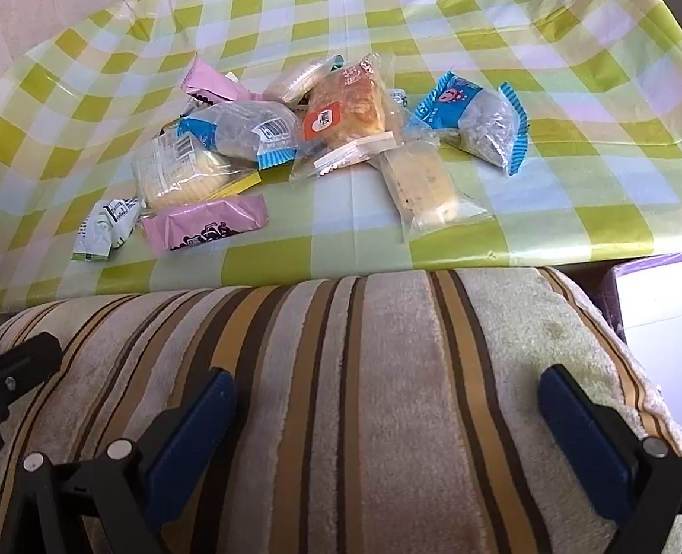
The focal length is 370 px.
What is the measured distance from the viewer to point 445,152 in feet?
0.819

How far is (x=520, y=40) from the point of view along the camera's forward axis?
0.349 metres

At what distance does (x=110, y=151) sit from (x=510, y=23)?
542 mm

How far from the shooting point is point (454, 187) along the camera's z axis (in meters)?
0.205

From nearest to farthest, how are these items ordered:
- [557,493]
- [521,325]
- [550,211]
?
[557,493]
[521,325]
[550,211]

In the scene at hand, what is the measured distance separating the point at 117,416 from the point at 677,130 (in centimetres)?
45.9

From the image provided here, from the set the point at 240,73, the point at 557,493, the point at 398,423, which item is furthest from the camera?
the point at 240,73

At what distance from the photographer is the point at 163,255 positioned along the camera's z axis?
0.774 ft

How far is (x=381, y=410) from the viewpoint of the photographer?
0.330ft

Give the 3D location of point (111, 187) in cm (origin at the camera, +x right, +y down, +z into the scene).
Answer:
(-23.6, -8.7, 31.1)

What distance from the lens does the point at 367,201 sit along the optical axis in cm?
23.1

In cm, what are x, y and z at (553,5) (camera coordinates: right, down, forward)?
(27.4, -37.3, 33.0)

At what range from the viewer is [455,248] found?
19.9cm

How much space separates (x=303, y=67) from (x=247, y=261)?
145 mm

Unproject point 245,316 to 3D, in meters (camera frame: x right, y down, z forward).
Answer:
(-0.040, 0.016, 0.148)

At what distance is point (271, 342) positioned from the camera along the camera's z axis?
0.130m

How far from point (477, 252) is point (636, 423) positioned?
128mm

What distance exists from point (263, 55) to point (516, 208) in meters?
0.420

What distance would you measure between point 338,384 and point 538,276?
0.404 ft

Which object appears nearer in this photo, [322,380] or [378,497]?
[378,497]

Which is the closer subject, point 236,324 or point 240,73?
point 236,324

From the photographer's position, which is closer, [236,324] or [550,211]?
[236,324]

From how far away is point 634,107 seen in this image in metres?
0.252
